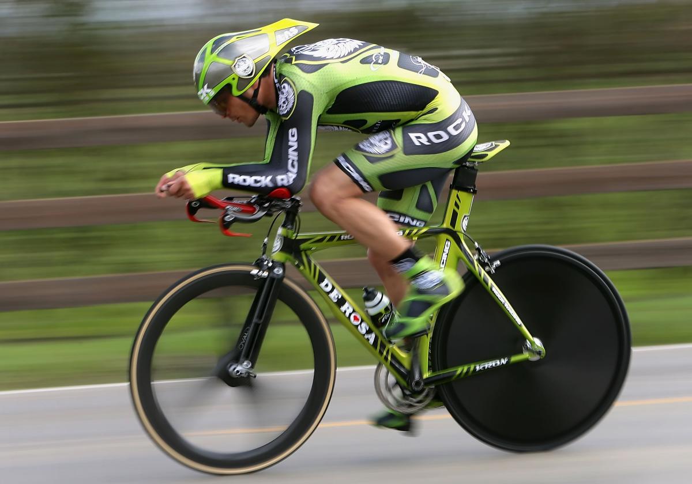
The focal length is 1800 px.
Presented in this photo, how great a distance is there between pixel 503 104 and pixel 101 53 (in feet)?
17.1

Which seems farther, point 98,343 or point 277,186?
point 98,343

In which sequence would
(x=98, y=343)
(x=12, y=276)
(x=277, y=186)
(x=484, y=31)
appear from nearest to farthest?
(x=277, y=186)
(x=98, y=343)
(x=12, y=276)
(x=484, y=31)

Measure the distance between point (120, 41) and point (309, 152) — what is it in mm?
10032

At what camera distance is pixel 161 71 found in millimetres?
16531

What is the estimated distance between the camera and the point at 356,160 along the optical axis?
698cm

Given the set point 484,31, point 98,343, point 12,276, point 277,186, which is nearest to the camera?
point 277,186

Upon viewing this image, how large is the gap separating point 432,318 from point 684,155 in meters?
9.46

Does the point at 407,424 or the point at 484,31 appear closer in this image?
the point at 407,424

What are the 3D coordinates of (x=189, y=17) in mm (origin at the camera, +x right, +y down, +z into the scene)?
(-1404, -2015, 16172)

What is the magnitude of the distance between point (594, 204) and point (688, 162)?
3.36 meters

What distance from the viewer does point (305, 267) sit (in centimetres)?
719

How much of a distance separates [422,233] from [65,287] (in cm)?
471

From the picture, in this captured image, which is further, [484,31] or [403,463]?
[484,31]

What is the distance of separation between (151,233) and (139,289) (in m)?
3.44

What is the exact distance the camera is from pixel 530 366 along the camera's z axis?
7562 millimetres

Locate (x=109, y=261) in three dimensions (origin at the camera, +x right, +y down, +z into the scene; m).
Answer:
(-1.89, 0.16, 14.43)

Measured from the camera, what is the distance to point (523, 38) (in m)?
17.3

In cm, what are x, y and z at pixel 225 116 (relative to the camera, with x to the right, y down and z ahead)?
(-46, -48, 693)

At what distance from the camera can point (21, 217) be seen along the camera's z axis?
11.7 m

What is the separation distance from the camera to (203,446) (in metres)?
7.20

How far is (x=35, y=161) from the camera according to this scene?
16109 millimetres

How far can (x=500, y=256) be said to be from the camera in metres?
7.51
